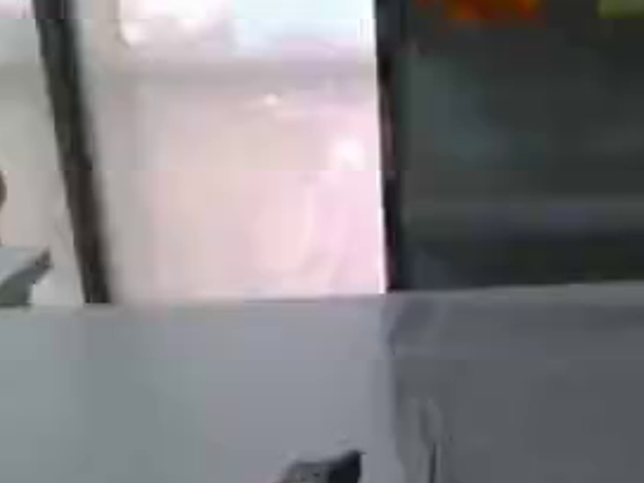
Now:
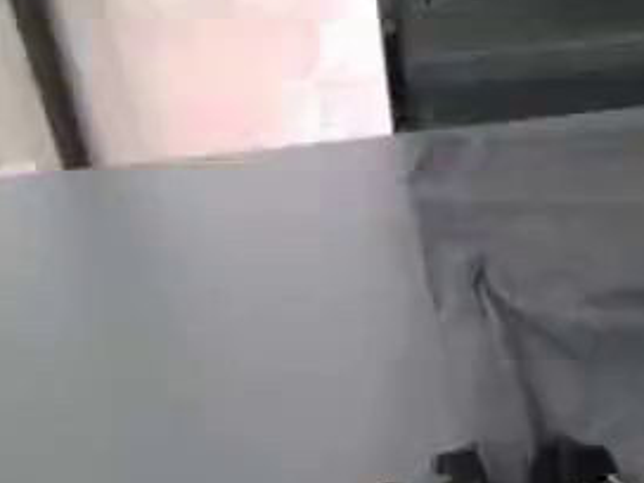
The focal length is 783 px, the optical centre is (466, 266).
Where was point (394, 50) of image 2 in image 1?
[392, 198]
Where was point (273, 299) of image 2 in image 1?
[283, 428]
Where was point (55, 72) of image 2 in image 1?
[86, 188]
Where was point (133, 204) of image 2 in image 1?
[176, 341]
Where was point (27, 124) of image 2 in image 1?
[53, 232]
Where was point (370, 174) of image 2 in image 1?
[360, 329]
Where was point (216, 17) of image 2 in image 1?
[237, 151]
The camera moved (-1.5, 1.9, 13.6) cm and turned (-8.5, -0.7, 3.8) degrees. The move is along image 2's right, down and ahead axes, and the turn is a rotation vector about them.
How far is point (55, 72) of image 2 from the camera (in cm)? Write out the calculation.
In image 1: (86, 188)
Lens distortion: small
With the camera's turn undone = (86, 188) rotated by (8.5, 0.7, -3.8) degrees = (81, 95)
Shift in x = 81 − 55 = 26 px
Pixels from centre = 81 − 466 = -385 px
Depth = (focal length × move right − pixels from centre × move ahead) ÷ shift = (783 × (-1.5) − (-385) × 13.6) ÷ 26 = (-1174.5 − (-5236)) ÷ 26 = 4061.5 ÷ 26 = 156.2 cm
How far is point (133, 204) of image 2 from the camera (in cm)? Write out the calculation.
In image 1: (176, 341)
Lens distortion: small
With the camera's turn undone = (176, 341) rotated by (8.5, 0.7, -3.8) degrees = (190, 243)
Shift in x = 190 − 133 = 57 px
Pixels from centre = 190 − 466 = -276 px
Depth = (focal length × move right − pixels from centre × move ahead) ÷ shift = (783 × (-1.5) − (-276) × 13.6) ÷ 57 = (-1174.5 − (-3753.6)) ÷ 57 = 2579.1 ÷ 57 = 45.2 cm
